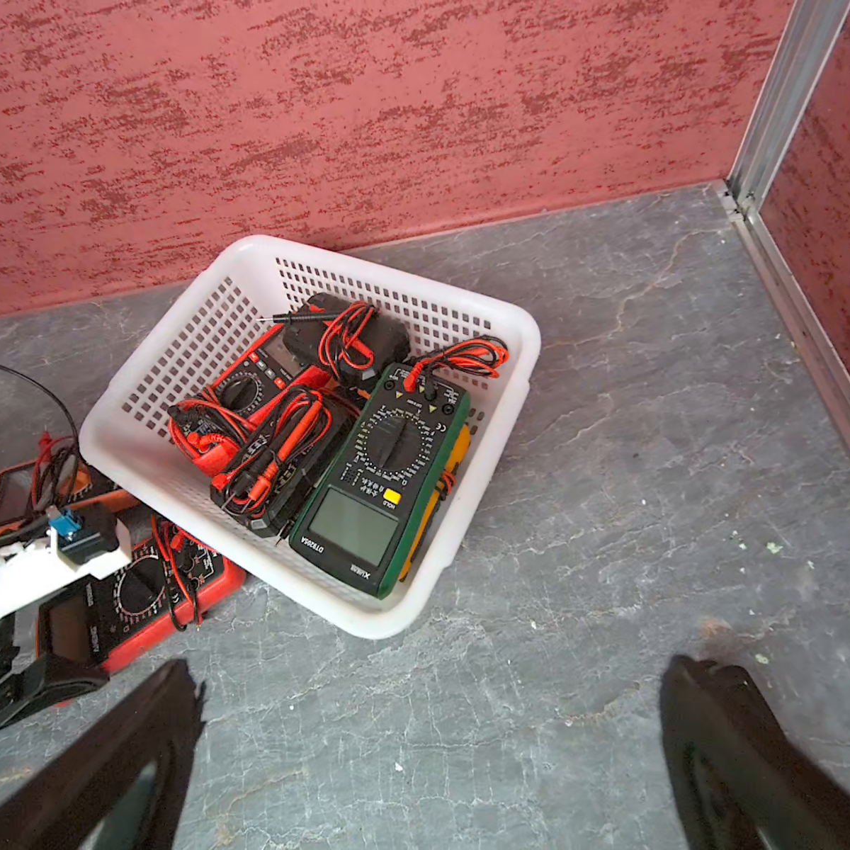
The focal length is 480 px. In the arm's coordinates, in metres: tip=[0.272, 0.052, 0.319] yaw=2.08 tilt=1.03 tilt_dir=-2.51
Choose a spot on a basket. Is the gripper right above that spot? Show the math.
Basket: at (523, 345)
Spot straight below the gripper: (506, 724)
Gap right in the image ≈ 0.040 m
Gap up in the image ≈ 0.238 m
Image right, in the arm's axes = (cos(yaw), sin(yaw)) = (cos(2.08), sin(2.08)) = (-0.487, 0.873)
Image up, in the arm's axes = (-sin(yaw), cos(yaw)) = (-0.873, -0.487)
Move = gap right * image right + gap up * image up = 0.040 * (-0.487, 0.873) + 0.238 * (-0.873, -0.487) = (-0.227, -0.081) m
New position = tip + move = (0.272, 0.052) + (-0.227, -0.081) = (0.045, -0.029) m
Distance to move = sqrt((-0.227)^2 + (-0.081)^2) = 0.241 m
Lined up (within 0.02 m)? 0.241 >= 0.02, so no
